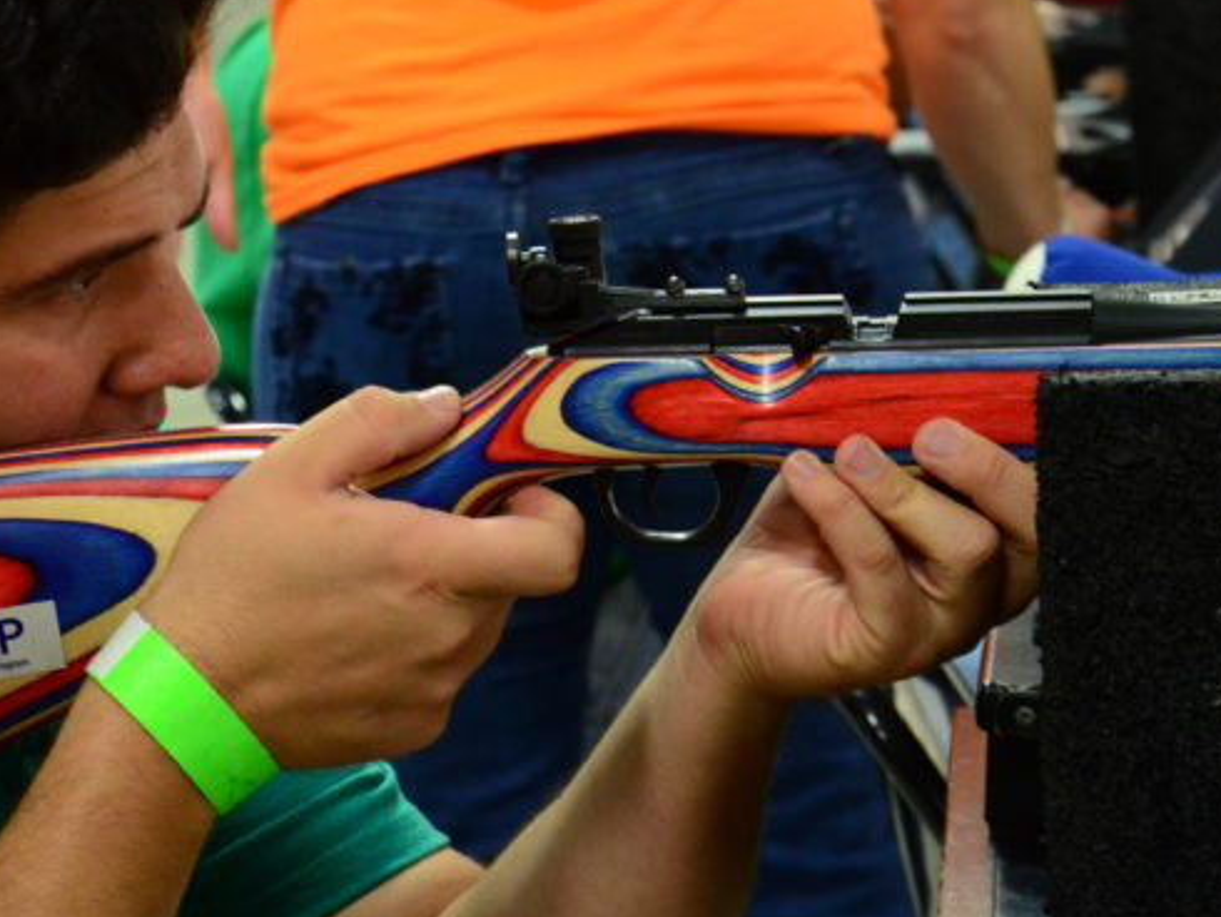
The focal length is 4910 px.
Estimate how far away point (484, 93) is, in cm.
233.8
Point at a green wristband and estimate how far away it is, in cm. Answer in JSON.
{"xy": [183, 713], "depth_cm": 161.6}
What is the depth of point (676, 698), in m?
1.748
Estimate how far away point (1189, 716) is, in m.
1.606
